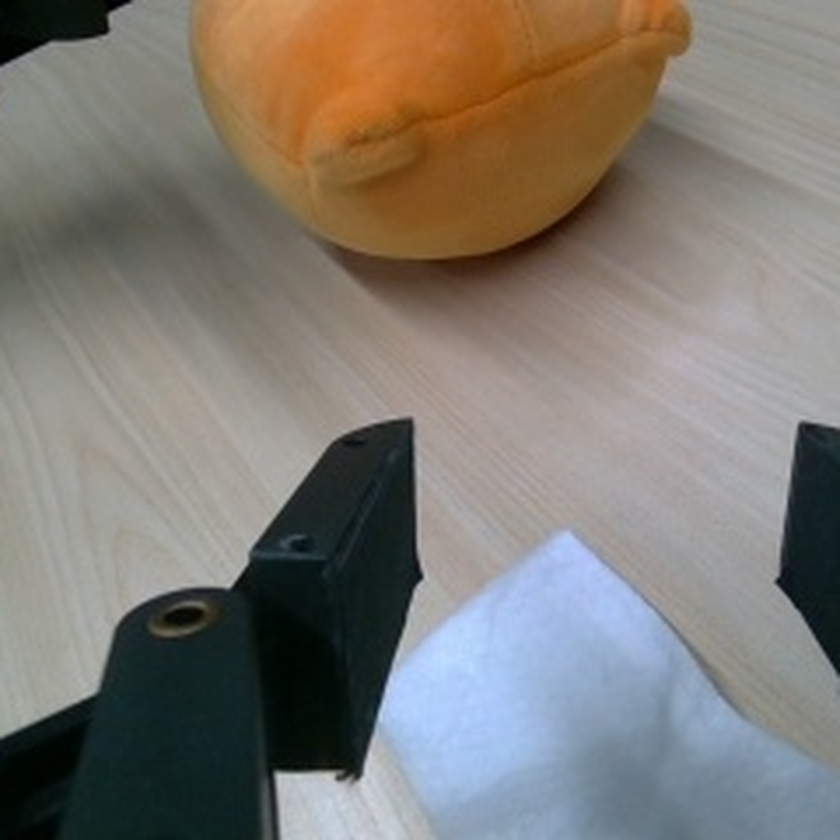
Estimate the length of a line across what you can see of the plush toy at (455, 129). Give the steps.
Physical size ~ 11.9 cm
Edge pixels: (215, 129), (635, 129)
Size in pixels = 635 - 215 = 420 px
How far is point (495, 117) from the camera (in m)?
0.188
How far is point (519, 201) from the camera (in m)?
0.211
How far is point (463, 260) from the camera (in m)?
0.248
